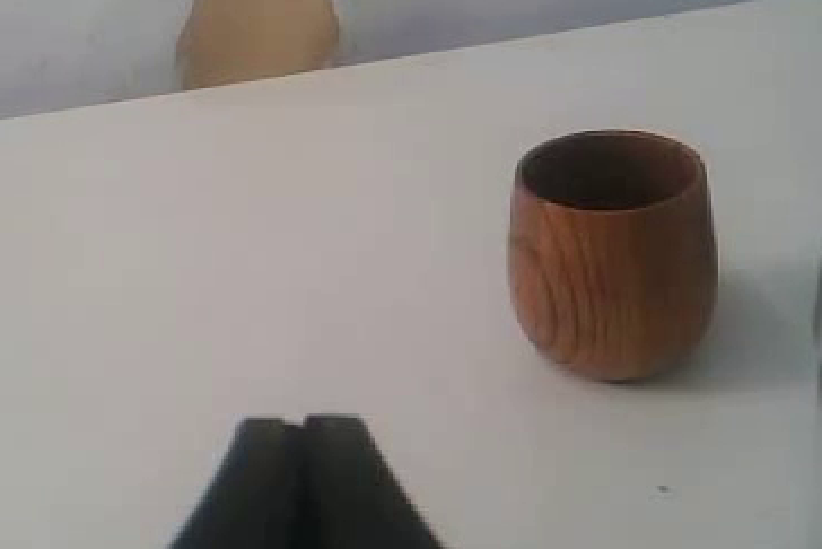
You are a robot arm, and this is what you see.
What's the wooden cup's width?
About 2.8 inches.
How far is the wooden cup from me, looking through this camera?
About 14.9 inches.
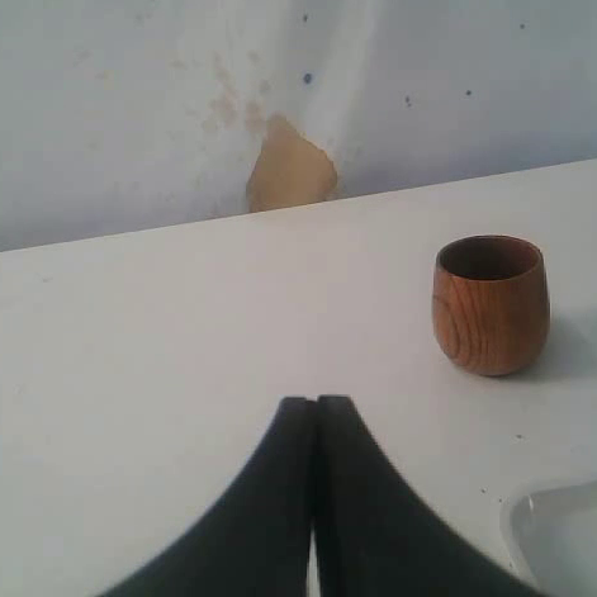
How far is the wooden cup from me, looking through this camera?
About 14.9 inches.
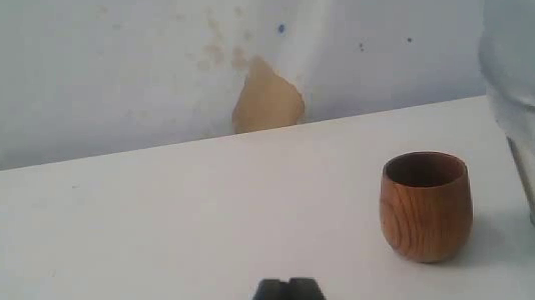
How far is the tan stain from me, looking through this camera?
About 29.4 inches.
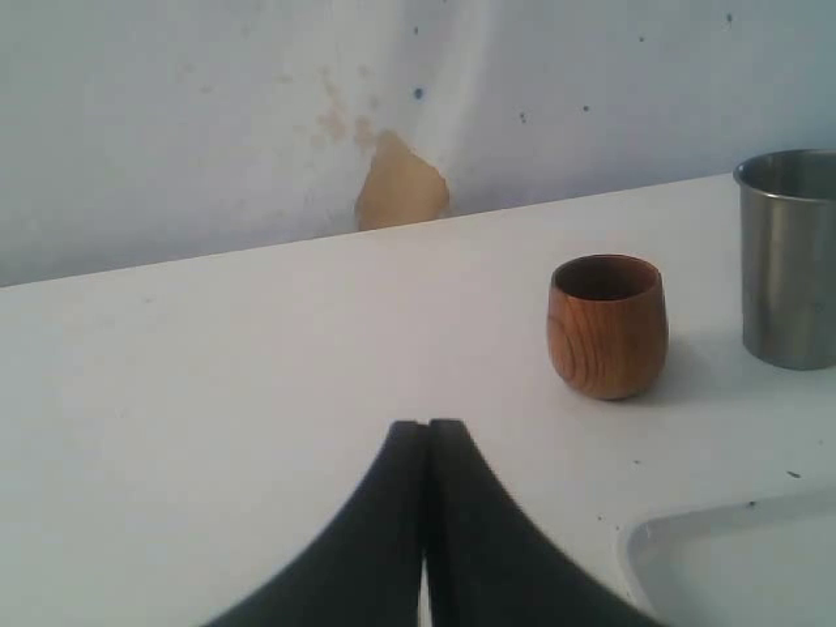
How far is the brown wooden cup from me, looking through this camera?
About 14.9 inches.
